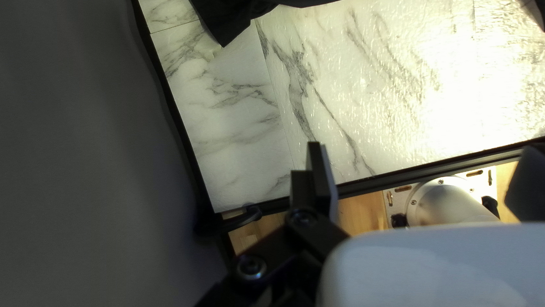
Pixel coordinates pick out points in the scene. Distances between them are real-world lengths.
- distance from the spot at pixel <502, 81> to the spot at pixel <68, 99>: 0.578 m
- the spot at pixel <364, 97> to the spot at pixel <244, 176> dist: 0.232 m
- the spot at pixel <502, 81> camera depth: 0.502 m
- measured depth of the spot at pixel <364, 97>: 0.519 m
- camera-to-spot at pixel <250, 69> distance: 0.514 m
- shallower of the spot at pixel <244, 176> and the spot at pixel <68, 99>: the spot at pixel <68, 99>
